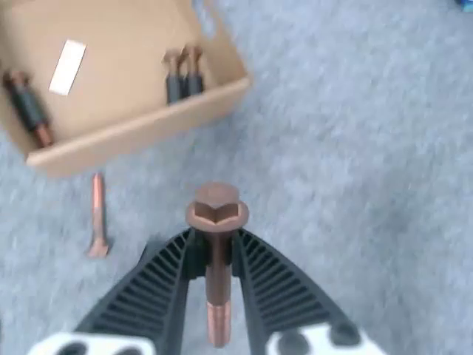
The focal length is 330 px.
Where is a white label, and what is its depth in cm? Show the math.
Location: (67, 58)
Endpoints: (57, 94), (77, 41)
Size in pixels = sqrt((77 - 57)**2 + (94 - 41)**2) = 57 px
Physical size ~ 5.7 cm
Depth = focal length * physical size / size in pixels = 330 * 5.7 / 57 = 33.0 cm
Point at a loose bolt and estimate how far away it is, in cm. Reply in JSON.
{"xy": [97, 214], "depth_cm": 29.9}
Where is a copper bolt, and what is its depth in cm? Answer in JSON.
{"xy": [216, 216], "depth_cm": 11.9}
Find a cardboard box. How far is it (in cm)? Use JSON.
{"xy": [140, 127], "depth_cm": 26.3}
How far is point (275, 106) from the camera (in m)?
0.366
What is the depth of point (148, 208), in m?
0.313
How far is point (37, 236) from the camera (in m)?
0.287
